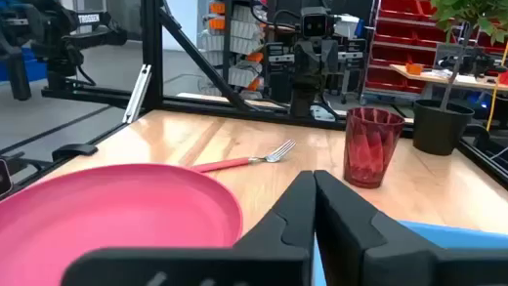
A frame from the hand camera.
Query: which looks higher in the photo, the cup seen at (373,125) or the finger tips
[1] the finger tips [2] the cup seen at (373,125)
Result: 2
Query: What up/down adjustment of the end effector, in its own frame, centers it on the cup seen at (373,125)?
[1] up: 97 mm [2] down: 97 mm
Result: 2
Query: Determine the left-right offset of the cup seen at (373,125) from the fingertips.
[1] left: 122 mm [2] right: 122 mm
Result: 2
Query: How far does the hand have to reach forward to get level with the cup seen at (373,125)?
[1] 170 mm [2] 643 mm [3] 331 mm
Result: 3
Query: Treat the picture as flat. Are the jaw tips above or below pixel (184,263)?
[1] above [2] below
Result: 1
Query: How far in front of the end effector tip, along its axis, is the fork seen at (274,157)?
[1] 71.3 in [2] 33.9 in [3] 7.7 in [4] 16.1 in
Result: 4
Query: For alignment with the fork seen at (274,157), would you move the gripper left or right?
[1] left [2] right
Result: 1
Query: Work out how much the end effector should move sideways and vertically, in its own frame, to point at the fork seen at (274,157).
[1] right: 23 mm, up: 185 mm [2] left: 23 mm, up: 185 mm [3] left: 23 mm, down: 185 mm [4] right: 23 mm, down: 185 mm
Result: 3
